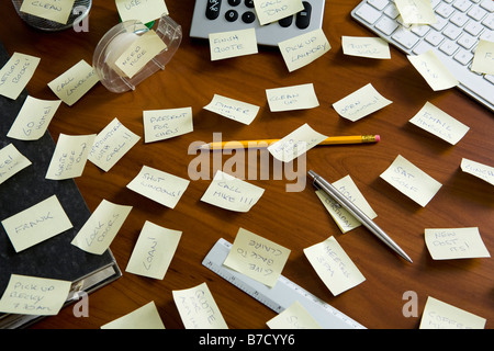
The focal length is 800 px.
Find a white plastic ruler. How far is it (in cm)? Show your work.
Position in the image: (278, 292)
Opposite edges: (205, 257), (365, 328)
Size in pixels = √((365 - 205)² + (328 - 257)²) = 175 px
Real size ≈ 16.4 cm
Depth = focal length × real size / size in pixels = 800 × 16.4 / 175 = 75.0 cm
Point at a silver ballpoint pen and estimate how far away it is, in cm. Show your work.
Position in the image: (356, 213)
Opposite edges: (309, 171), (412, 262)
Size in pixels = √((412 - 309)² + (262 - 171)²) = 137 px
Real size ≈ 13.5 cm
Depth = focal length × real size / size in pixels = 800 × 13.5 / 137 = 78.8 cm
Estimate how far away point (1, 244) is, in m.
0.767
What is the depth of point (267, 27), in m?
0.883
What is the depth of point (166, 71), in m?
0.879
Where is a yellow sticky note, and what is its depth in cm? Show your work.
Position in the image: (257, 257)
Opposite edges: (232, 246), (282, 269)
Size in pixels = √((282 - 232)² + (269 - 246)²) = 55 px
Real size ≈ 5.3 cm
Depth = focal length × real size / size in pixels = 800 × 5.3 / 55 = 77.1 cm
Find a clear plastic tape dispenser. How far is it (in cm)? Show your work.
Position in the image: (123, 43)
Opposite edges: (97, 72), (179, 25)
Size in pixels = √((179 - 97)² + (72 - 25)²) = 95 px
Real size ≈ 10.2 cm
Depth = focal length × real size / size in pixels = 800 × 10.2 / 95 = 85.9 cm
